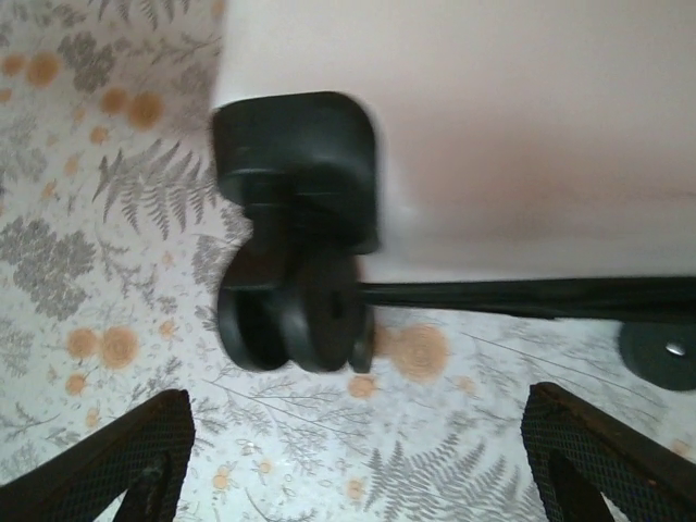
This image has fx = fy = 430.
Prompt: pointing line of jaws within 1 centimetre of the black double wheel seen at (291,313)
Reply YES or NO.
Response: NO

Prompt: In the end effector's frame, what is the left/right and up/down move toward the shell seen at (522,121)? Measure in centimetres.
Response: right 5.6, then up 5.1

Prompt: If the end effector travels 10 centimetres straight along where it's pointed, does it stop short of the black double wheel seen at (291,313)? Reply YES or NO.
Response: NO

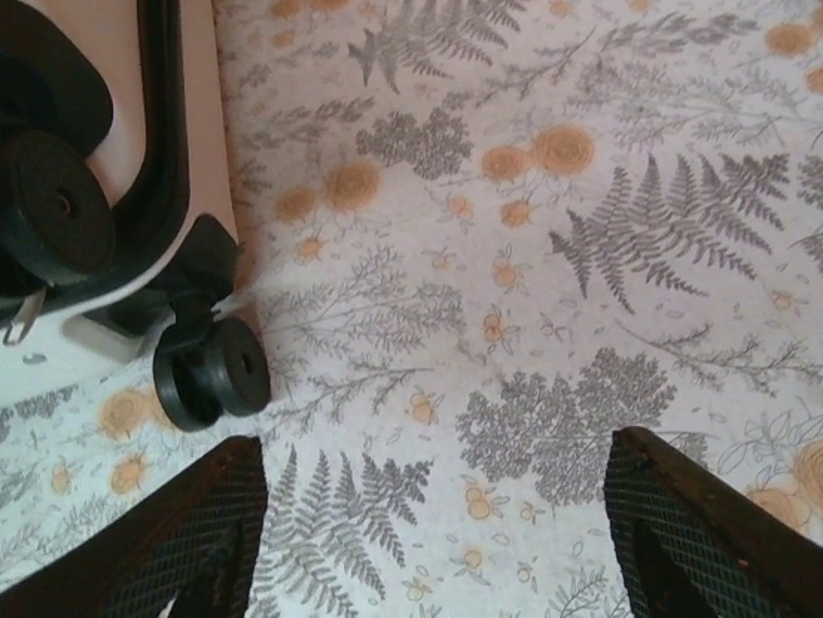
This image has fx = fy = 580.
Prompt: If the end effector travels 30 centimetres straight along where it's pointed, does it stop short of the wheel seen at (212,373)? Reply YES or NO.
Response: NO

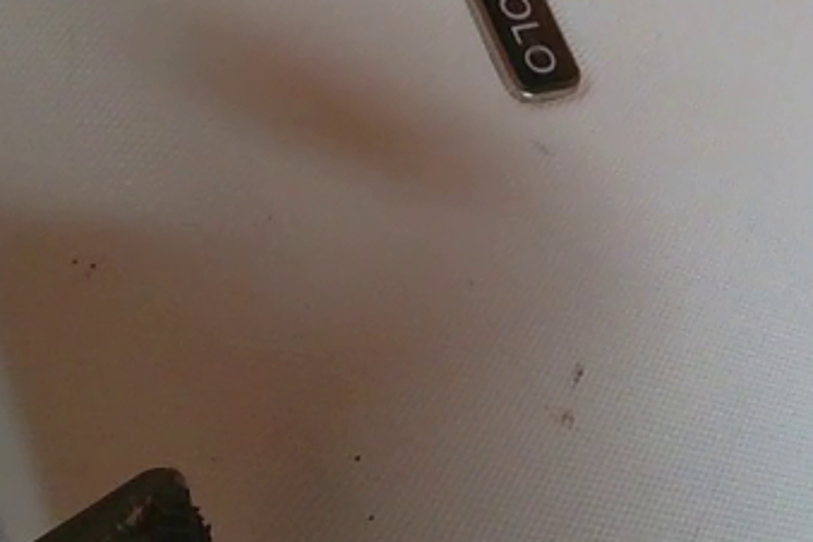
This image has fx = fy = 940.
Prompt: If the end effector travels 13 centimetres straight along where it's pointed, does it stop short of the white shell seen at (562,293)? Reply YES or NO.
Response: NO

